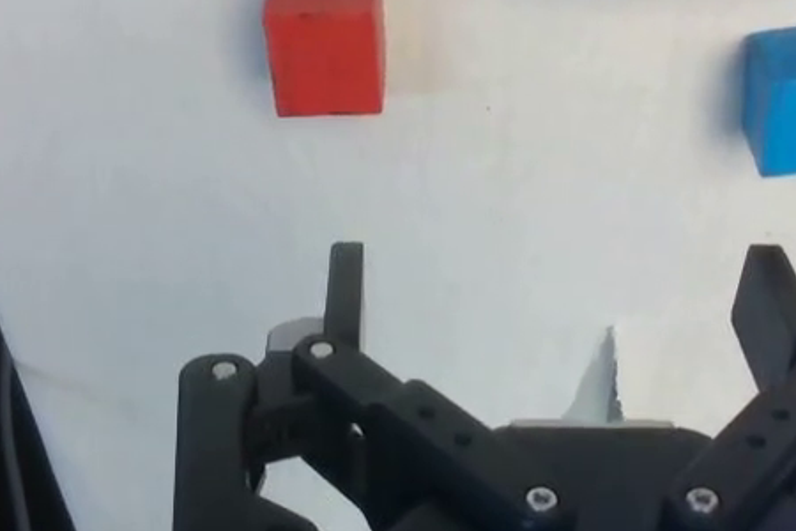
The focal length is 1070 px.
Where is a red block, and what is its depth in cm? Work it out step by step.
Pixel: (326, 39)
Endpoints: (266, 43), (384, 43)
Size in pixels = 384 - 266 = 118 px
True size ~ 5.2 cm
Depth = focal length * true size / size in pixels = 1070 * 5.2 / 118 = 47.2 cm
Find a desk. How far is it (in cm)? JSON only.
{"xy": [542, 202], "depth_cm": 58.5}
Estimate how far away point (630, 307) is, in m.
0.633
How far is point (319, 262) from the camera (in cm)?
61.8
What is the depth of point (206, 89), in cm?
54.3
